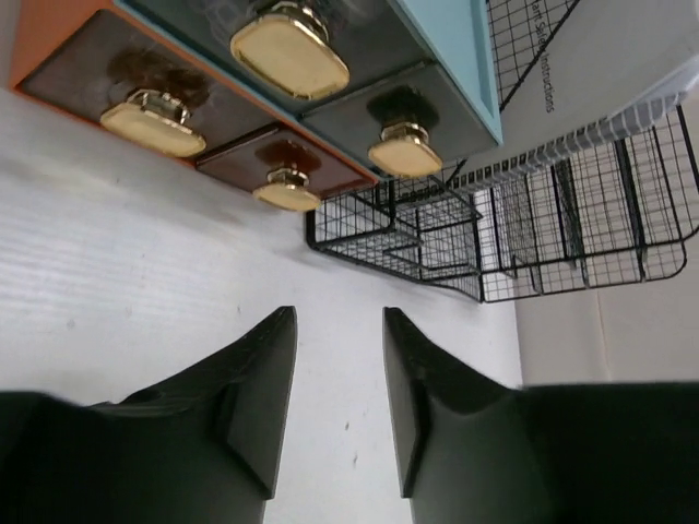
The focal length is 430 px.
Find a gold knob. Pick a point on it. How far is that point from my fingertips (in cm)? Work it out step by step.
Where the fingertips would meet: at (335, 314), depth ≈ 14.9 cm
Gold knob: at (282, 46), depth ≈ 12.9 cm
Ahead = object depth − fingertip depth = 12.9 − 14.9 = -2.0 cm
Right of the fingertips ≈ -1.6 cm
Down from the fingertips ≈ -8.4 cm
Straight-line distance = √(ahead² + right² + down²) = √((-2.0)² + (-1.6)² + (-8.4)²) = 8.8 cm
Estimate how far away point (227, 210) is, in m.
0.253
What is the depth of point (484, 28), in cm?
22.1
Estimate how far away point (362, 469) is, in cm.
32.3
